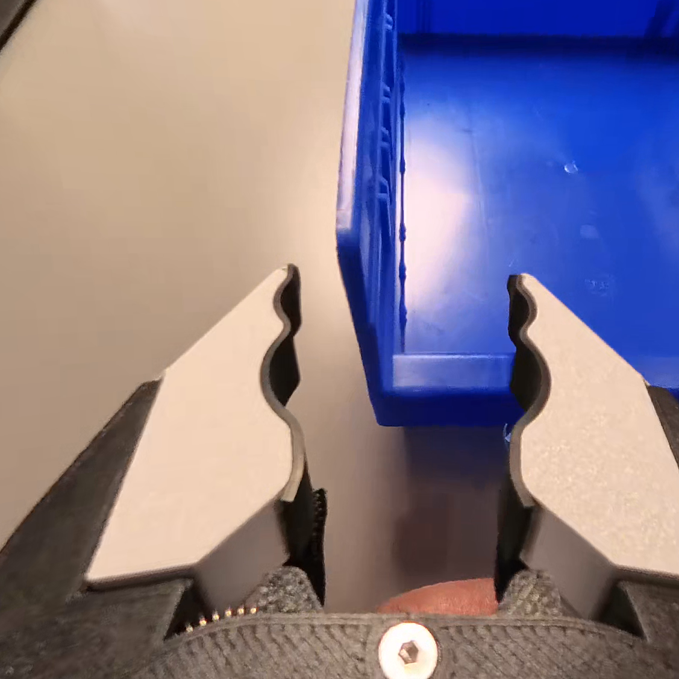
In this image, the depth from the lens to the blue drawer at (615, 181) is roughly 0.24 metres.
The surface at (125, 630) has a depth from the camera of 0.06 metres.
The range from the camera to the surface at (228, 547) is 0.07 metres.
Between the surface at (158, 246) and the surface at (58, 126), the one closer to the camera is the surface at (158, 246).
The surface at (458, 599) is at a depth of 0.16 metres.
